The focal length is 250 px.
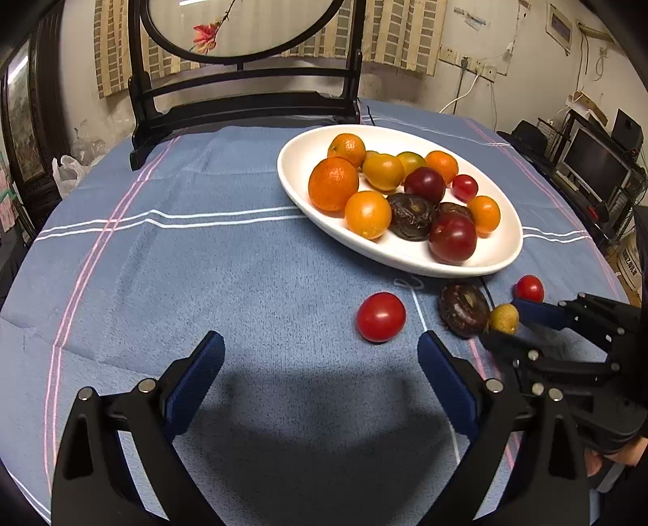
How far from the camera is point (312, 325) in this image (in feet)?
0.492

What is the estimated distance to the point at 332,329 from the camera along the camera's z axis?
0.149 metres

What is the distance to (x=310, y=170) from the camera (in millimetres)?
245

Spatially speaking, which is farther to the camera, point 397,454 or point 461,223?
point 461,223

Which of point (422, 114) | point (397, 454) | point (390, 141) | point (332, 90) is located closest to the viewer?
point (397, 454)

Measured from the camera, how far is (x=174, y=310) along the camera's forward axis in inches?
5.77

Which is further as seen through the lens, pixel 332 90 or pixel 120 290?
pixel 332 90

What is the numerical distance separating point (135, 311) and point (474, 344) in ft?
0.797

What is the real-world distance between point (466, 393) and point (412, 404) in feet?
0.220

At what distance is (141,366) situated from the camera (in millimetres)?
118

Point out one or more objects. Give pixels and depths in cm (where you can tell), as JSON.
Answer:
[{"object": "dark wooden stand", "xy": [242, 105], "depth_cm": 31.5}, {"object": "white plastic bag", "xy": [68, 172]}, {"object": "white oval plate", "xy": [295, 178]}, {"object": "dark brown water chestnut", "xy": [463, 310]}, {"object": "red tomato", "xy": [380, 317], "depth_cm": 13.4}, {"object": "small yellow-green fruit", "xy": [504, 318], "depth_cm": 13.8}]

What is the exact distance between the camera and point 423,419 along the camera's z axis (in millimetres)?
114

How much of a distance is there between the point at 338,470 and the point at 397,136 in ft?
1.187

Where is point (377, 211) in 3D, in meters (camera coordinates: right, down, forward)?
(0.040, -0.038, 0.168)

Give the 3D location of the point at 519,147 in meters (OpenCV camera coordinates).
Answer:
(0.930, -0.555, 0.782)

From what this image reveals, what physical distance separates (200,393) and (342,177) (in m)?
0.167

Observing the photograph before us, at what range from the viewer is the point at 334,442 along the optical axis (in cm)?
10.6

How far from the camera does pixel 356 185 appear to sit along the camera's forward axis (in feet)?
0.613
